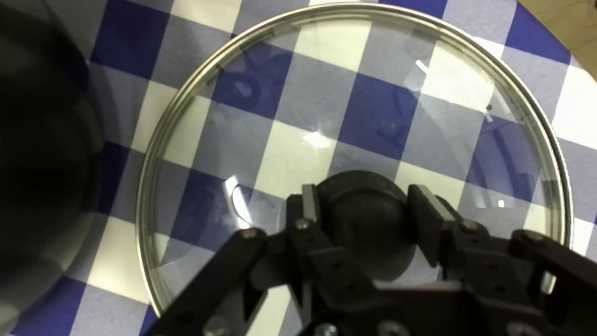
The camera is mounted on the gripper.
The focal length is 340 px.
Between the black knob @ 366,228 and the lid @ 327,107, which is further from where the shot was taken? The lid
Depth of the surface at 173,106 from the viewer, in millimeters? 204 mm
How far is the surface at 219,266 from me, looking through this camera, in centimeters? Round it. 10 cm
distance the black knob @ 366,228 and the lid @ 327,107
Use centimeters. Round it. 8 cm
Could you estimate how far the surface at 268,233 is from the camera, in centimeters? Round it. 21 cm
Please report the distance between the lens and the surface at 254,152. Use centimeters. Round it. 21 cm
